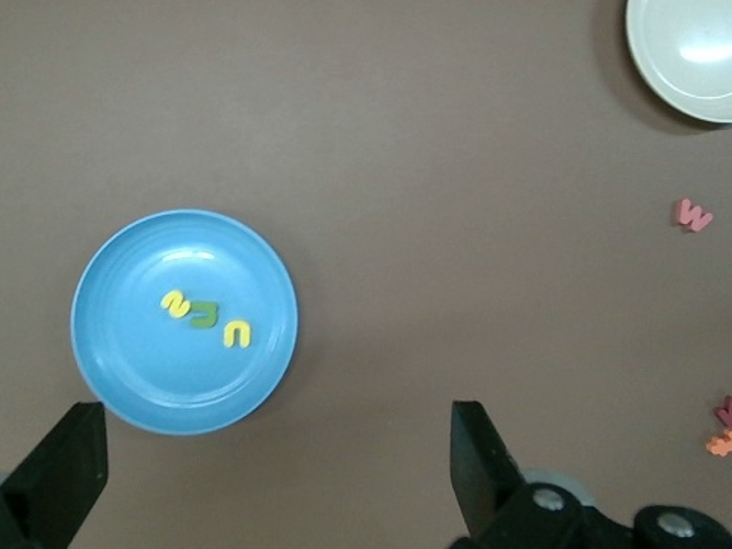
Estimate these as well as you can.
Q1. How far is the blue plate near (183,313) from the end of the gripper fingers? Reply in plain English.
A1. 387 mm.

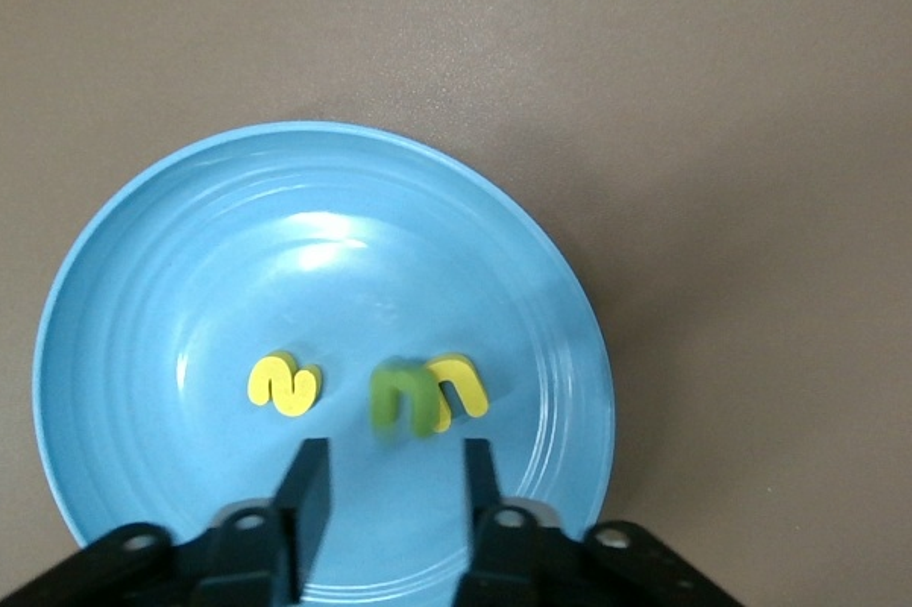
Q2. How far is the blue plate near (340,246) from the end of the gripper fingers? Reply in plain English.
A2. 79 mm.

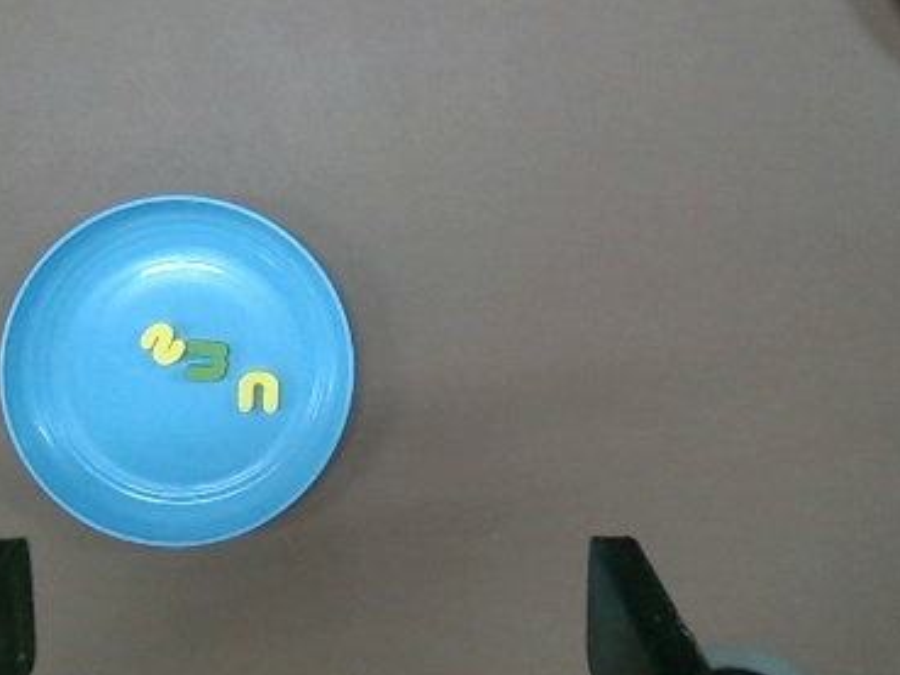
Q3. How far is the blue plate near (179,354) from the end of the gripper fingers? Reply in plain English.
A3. 395 mm.

